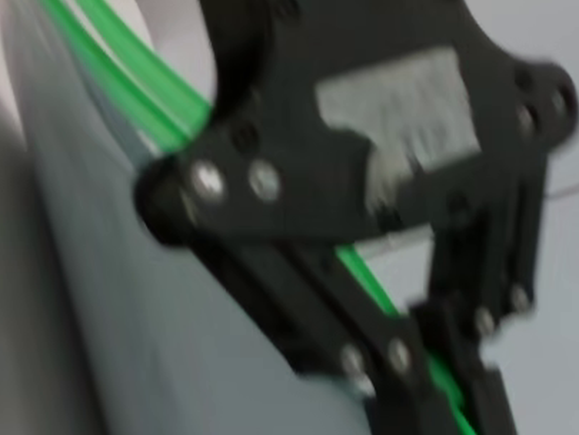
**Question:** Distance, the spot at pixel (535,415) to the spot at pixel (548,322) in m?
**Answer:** ~0.063 m.

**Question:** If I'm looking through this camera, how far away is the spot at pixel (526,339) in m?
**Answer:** ~0.516 m.

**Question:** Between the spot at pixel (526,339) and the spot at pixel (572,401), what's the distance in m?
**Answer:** ~0.047 m.

